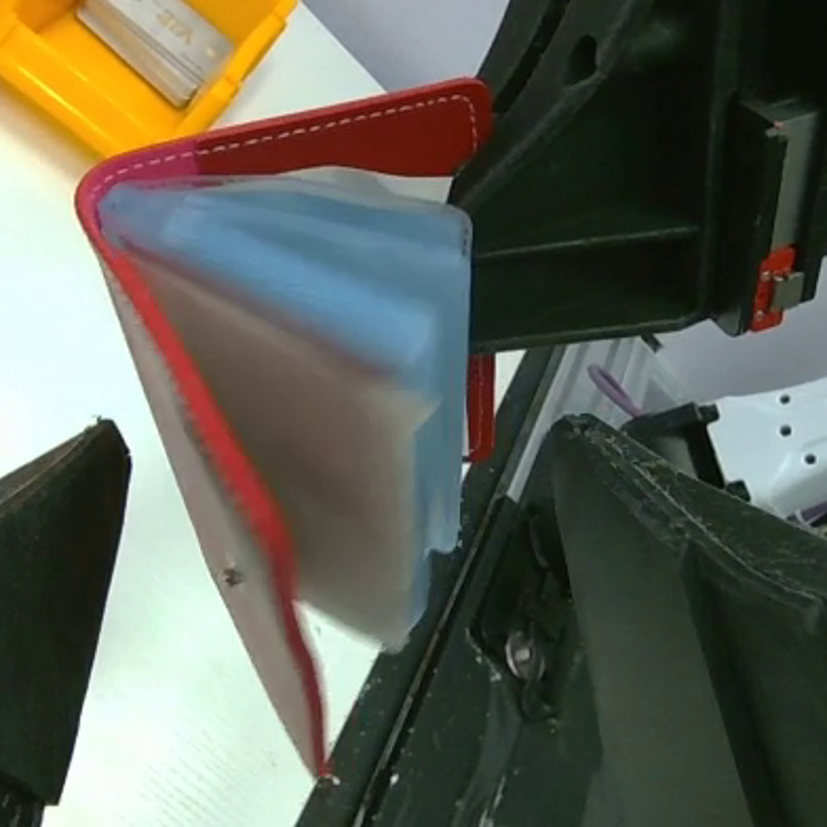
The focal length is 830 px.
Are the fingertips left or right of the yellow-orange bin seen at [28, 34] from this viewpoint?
Right.
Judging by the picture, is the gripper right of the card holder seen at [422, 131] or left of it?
Left.
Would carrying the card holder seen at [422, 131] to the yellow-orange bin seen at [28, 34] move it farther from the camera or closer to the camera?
Farther.
